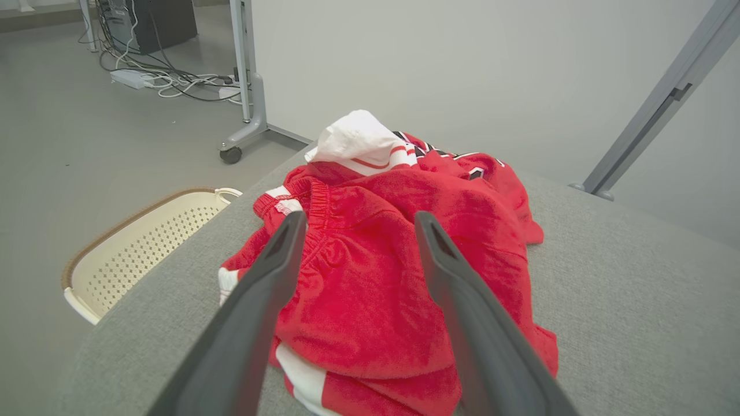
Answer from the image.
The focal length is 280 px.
Give me the depth of the surface at (521, 143). Answer in cm.

About 67.2 cm

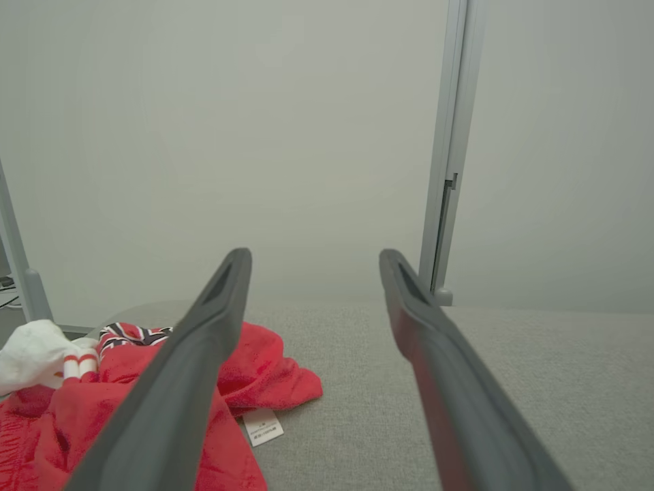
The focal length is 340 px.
Give me the depth of the surface at (357, 460). Answer in cm.

About 24.8 cm

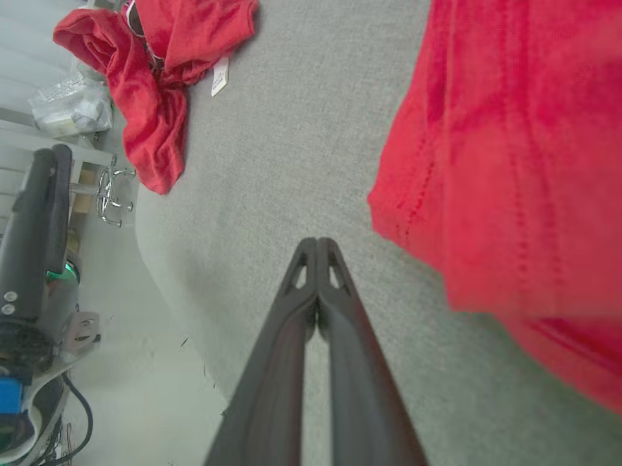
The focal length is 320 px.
Give me the depth of the surface at (422, 404). Answer in cm.

About 12.9 cm

